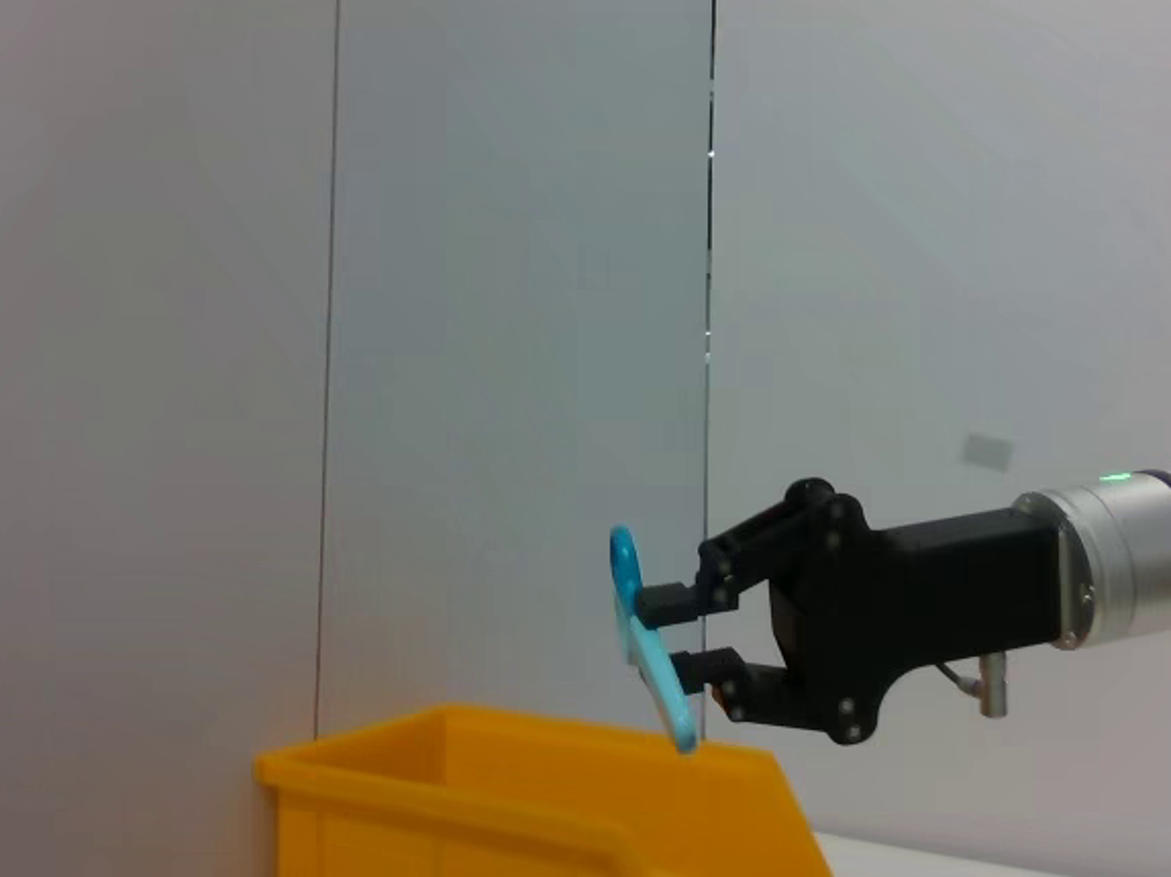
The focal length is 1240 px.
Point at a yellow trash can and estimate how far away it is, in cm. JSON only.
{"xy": [557, 790], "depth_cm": 60.6}
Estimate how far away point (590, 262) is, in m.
0.775
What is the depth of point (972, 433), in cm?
82.4
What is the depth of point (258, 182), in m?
0.537
